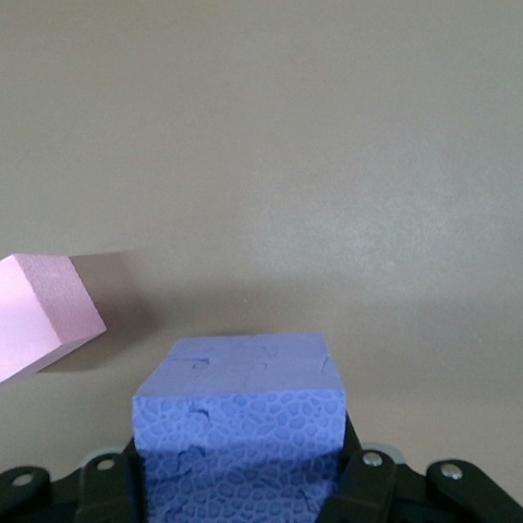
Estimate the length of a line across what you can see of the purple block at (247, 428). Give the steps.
Physical size ≈ 5.9 cm
Edge pixels: (134, 428), (343, 428)
Apparent size = 343 − 134 = 209 px
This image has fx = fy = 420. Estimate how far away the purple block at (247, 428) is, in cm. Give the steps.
Depth = focal length × physical size / apparent size = 420 × 5.9 / 209 = 11.9 cm
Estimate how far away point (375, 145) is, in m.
0.285
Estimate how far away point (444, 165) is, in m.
0.282
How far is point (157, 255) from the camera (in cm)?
29.0
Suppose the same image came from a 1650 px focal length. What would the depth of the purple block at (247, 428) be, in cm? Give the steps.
Depth = focal length × physical size / apparent size = 1650 × 5.9 / 209 = 46.6 cm
